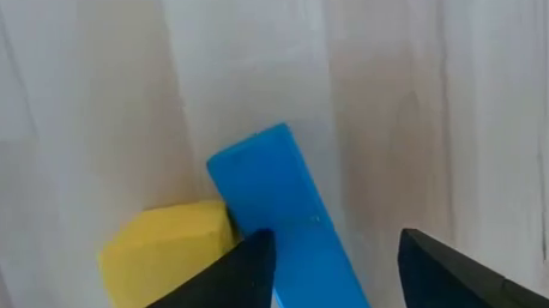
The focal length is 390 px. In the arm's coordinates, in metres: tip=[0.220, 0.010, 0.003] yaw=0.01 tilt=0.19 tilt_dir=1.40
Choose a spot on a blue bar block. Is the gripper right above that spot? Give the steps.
Blue bar block: pixel (292, 247)
Where the gripper would land: (338, 247)
Offset right in the picture: about -0.013 m
Offset up in the picture: about 0.000 m
Picture right, in the arm's axes = (cos(yaw), sin(yaw)) = (cos(0.01), sin(0.01)) = (1.000, 0.010)
Picture up, in the arm's axes = (-sin(yaw), cos(yaw)) = (-0.010, 1.000)
Move = offset right * picture right + offset up * picture up = -0.013 * (1.000, 0.010) + 0.000 * (-0.010, 1.000) = (-0.013, 0.000) m
New position = tip + move = (0.220, 0.010) + (-0.013, 0.000) = (0.207, 0.010) m
Distance to move = sqrt((-0.013)^2 + 0.000^2) = 0.013 m
Lined up (within 0.02 m)? 0.013 < 0.02, so yes
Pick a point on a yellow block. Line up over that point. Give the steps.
Yellow block: pixel (165, 267)
Where the gripper would land: (338, 247)
Offset right in the picture: about -0.044 m
Offset up in the picture: about -0.001 m
Picture right, in the arm's axes = (cos(yaw), sin(yaw)) = (cos(0.01), sin(0.01)) = (1.000, 0.010)
Picture up, in the arm's axes = (-sin(yaw), cos(yaw)) = (-0.010, 1.000)
Move = offset right * picture right + offset up * picture up = -0.044 * (1.000, 0.010) + (-0.001) * (-0.010, 1.000) = (-0.044, -0.001) m
New position = tip + move = (0.220, 0.010) + (-0.044, -0.001) = (0.176, 0.009) m
Distance to move = sqrt((-0.044)^2 + (-0.001)^2) = 0.044 m
Lined up before moving (within 0.02 m)? 0.044 >= 0.02, so no
